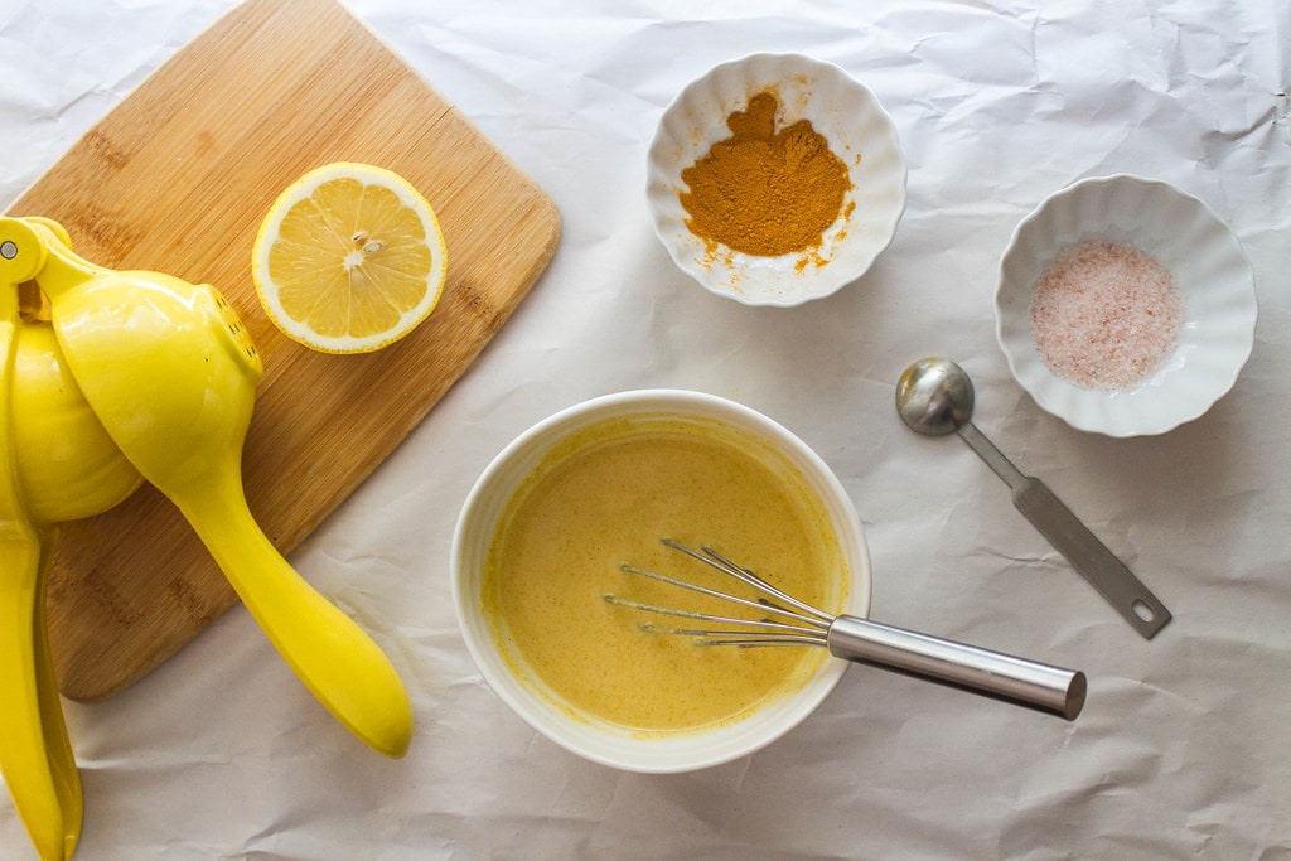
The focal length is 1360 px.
### What distance is the whisk near (860, 639) from the camera at in centimetres? Digits only.
38.6

### How wide is the halved lemon near (351, 260) from the gripper's point of view in centimetres? Digits only.
6.0

### Can I get the width of the white ceramic bowl near (599, 731) in centimetres? Digits only.
12.5

### Give me the width of the white fluted bowl near (1194, 280), please. Answer in centimetres. Digits only.
8.6

### How long is the stainless steel measuring spoon near (1089, 556), as best you can tell in centimetres? Digits only.
12.2

